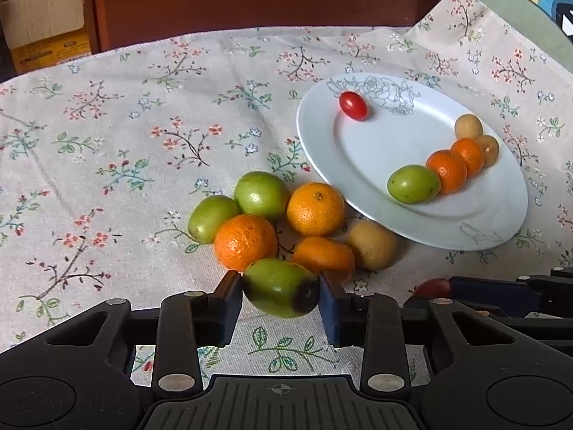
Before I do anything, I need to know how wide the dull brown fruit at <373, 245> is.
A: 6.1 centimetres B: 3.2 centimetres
B
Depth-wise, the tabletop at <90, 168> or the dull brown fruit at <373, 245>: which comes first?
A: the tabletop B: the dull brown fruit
B
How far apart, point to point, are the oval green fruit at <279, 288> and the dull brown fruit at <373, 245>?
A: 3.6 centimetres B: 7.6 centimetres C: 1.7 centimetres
B
